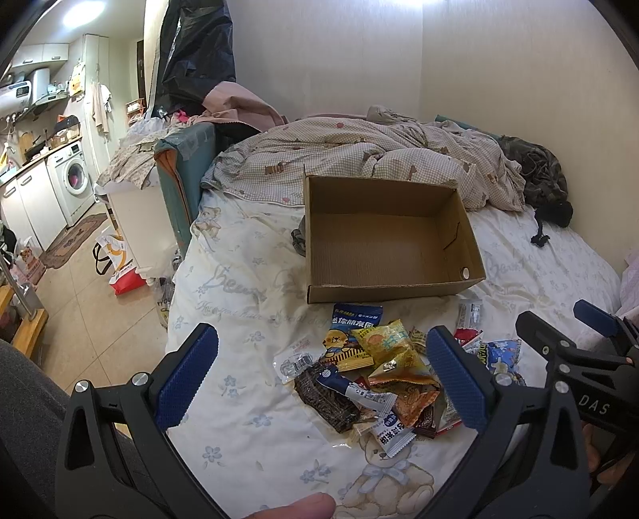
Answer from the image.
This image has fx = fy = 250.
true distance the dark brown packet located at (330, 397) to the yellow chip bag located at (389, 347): 9.0cm.
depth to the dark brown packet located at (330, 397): 24.9cm.
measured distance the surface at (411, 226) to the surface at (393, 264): 9.7cm.
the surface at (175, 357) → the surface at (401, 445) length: 25.4cm.
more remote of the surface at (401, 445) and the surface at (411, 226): The surface at (411, 226).
